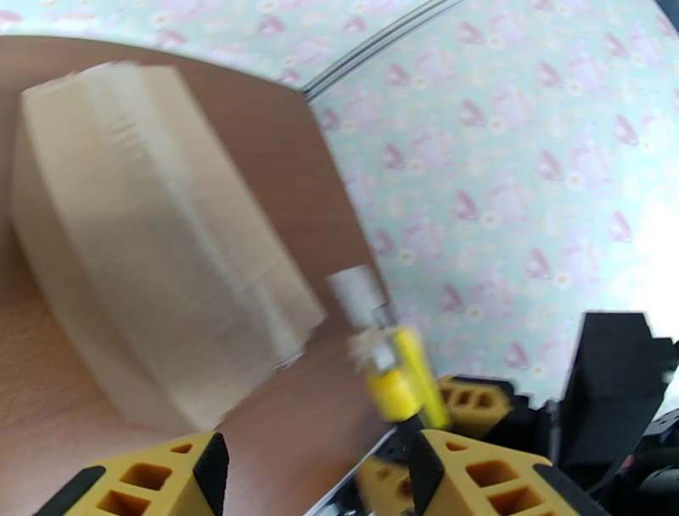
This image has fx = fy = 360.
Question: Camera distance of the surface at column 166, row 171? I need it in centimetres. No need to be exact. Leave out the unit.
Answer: 20

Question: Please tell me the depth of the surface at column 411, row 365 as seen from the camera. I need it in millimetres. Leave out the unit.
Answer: 130

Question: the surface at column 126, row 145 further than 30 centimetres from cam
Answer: no

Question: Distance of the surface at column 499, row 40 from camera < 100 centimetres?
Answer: yes

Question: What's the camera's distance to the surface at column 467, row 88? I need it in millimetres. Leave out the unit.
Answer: 614

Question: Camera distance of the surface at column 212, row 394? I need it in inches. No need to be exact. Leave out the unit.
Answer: 7

